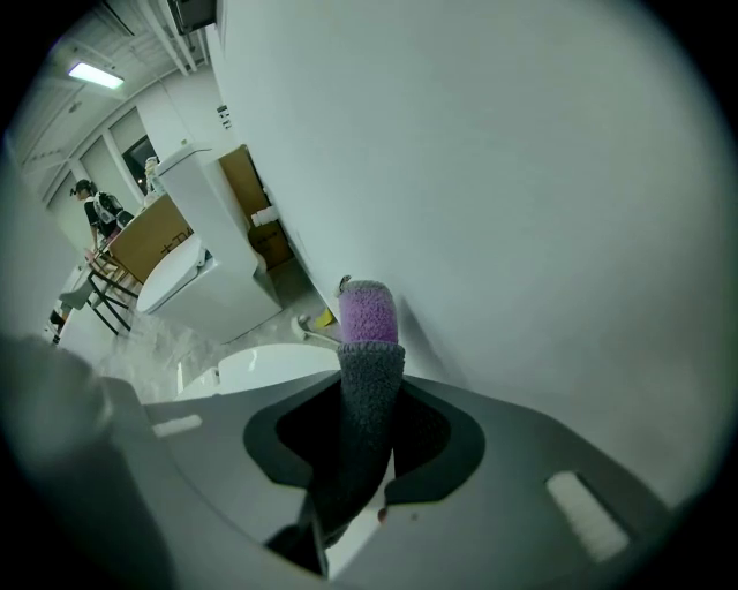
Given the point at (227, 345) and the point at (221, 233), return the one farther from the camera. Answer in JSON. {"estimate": "point at (227, 345)"}
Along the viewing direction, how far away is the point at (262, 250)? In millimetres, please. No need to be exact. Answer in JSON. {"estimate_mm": 898}
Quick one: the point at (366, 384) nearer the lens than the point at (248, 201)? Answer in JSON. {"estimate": true}
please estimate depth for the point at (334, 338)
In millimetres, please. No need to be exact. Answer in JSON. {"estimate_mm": 713}
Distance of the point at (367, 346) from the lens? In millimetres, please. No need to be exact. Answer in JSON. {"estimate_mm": 83}
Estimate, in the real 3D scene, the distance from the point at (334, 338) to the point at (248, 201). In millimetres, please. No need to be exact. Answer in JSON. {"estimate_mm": 767}
